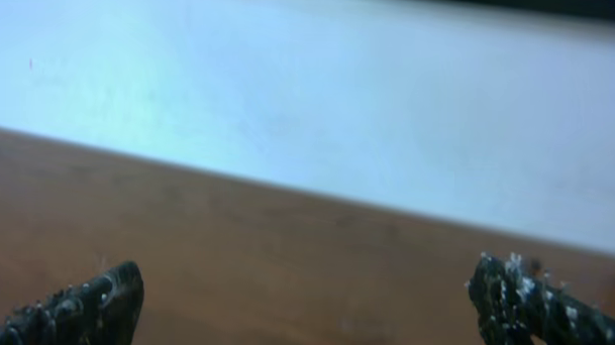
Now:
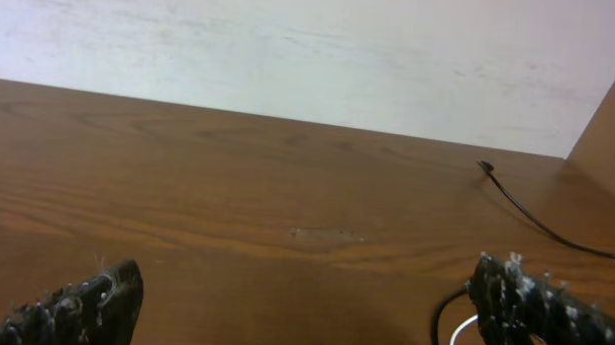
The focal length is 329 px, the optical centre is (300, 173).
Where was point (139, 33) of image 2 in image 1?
[224, 122]
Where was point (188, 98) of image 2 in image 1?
[257, 174]
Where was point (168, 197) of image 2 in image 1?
[239, 275]
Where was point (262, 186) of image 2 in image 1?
[317, 269]
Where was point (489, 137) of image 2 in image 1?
[542, 227]
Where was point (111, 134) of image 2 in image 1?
[196, 208]
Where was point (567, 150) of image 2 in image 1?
out of view
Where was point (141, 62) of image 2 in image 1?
[223, 144]
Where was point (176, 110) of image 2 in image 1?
[247, 184]
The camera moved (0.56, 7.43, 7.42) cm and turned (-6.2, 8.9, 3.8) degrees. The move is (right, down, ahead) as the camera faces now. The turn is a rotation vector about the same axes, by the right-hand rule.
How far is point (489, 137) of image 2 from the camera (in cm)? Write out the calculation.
Match in image 1: (542, 227)
Lens distortion: small
Corrected for the turn = (542, 227) rotated by (6.2, -8.9, -3.8) degrees = (471, 175)
Shift in y = 175 - 137 = 38 px
Pixels from centre = 175 - 173 = 2 px
Depth = (focal length * move down - pixels from centre * move ahead) / shift = (329 * 7.43 - 2 * 7.42) / 38 = (2444.47 - 14.84) / 38 = 2429.63 / 38 = 63.9 cm
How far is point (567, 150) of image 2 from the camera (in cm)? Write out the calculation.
Match in image 1: out of view, so can't triangulate
Depth ≈ 65.0 cm
